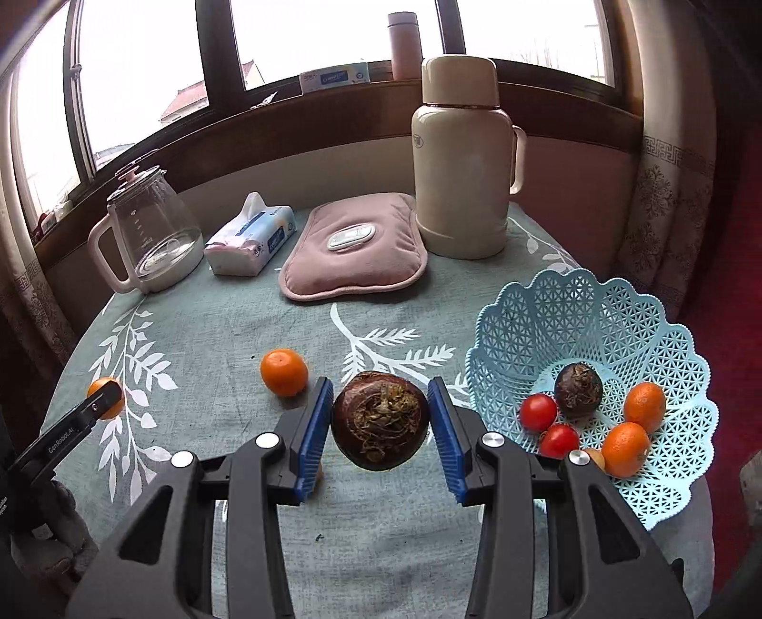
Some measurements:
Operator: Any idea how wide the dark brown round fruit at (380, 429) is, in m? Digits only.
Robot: 0.038
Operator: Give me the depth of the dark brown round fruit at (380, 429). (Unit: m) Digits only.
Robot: 0.101
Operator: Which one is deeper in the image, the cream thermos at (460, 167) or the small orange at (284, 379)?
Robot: cream thermos
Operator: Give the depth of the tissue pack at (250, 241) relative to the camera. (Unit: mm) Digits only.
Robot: 359
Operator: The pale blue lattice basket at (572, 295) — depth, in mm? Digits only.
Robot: 221
